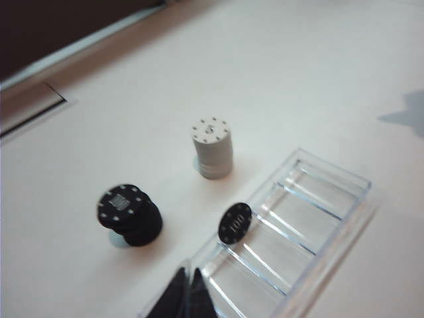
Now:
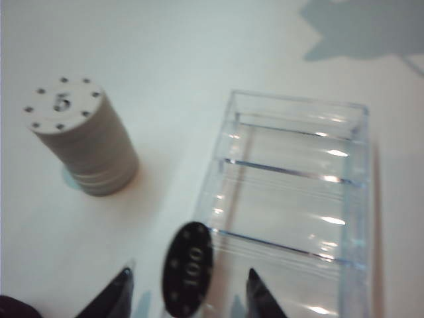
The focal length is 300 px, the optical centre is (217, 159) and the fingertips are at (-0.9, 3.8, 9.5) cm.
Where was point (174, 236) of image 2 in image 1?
[233, 205]
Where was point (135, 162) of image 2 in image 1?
[231, 167]
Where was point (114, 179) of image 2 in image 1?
[218, 172]
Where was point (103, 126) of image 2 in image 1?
[223, 146]
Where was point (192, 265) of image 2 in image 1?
[236, 222]
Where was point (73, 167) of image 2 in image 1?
[201, 160]
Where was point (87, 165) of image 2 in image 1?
[208, 161]
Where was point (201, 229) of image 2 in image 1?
[248, 209]
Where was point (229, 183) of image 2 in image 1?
[275, 197]
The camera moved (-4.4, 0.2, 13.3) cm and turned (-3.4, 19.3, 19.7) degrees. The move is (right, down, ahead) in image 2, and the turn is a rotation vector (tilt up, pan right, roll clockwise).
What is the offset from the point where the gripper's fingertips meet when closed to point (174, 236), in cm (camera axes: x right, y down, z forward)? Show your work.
Same point in image 1: (233, 205)
Lens distortion: small
Without the rotation = (233, 205) rotated by (3.4, -19.3, -19.7) degrees = (144, 198)
Shift in y = 198 - 236 = -38 px
Pixels from centre = 198 - 159 = 39 px
Depth = (focal length * move down - pixels from centre * move ahead) / shift = (300 * 0.2 - 39 * 13.3) / (-38) = (60 - 518.7) / (-38) = -458.7 / (-38) = 12.1 cm
Right of the camera = (x - centre x) * depth / focal length = (174 - 217) * 12.1 / 300 = -1.7 cm
Down from the camera = (y - centre y) * depth / focal length = (236 - 159) * 12.1 / 300 = 3.1 cm
Offset = (right, down, depth) - fingertips = (-1.7, 3.1, 12.1) - (-0.9, 3.8, 9.5) = (-0.8, -0.7, 2.6) cm
Would closing now pinch that exact spot? no
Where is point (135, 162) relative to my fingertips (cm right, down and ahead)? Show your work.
Same point in image 1: (231, 167)
Lens distortion: small
Without the rotation = (231, 167) rotated by (3.4, -19.3, -19.7) degrees = (128, 162)
Shift in x = 128 - 135 = -7 px, too small to triangulate
Depth by eye ≈ 17.8 cm
Right of the camera = (x - centre x) * depth / focal length = (135 - 217) * 17.8 / 300 = -4.9 cm
Down from the camera = (y - centre y) * depth / focal length = (162 - 159) * 17.8 / 300 = 0.2 cm
Offset = (right, down, depth) - fingertips = (-4.9, 0.2, 17.8) - (-0.9, 3.8, 9.5) = (-4.0, -3.6, 8.3) cm
Would closing now pinch that exact spot? no
